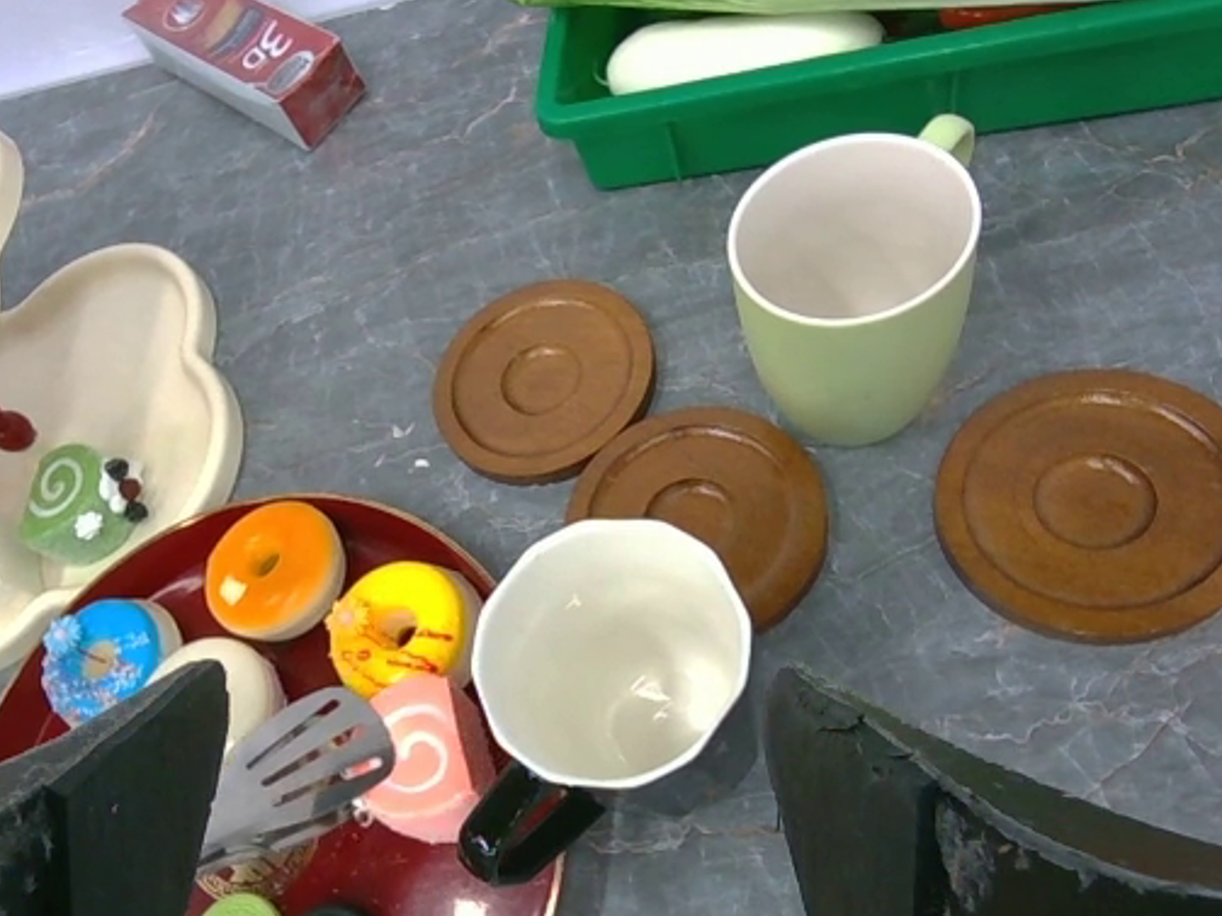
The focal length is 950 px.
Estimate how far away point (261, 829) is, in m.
0.34
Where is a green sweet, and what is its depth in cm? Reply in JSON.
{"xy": [74, 528], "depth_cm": 48.5}
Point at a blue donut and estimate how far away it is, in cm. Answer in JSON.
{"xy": [105, 649], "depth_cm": 44.8}
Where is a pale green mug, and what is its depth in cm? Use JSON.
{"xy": [856, 236], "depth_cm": 36.7}
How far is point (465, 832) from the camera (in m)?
0.28
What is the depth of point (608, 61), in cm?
49.3
